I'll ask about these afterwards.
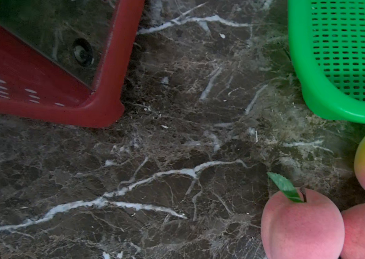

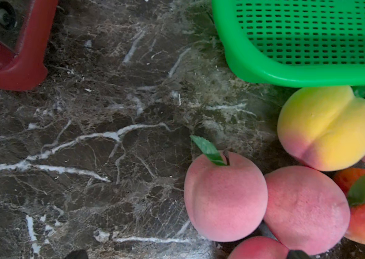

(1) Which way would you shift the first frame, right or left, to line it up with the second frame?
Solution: left
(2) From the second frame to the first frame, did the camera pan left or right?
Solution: left
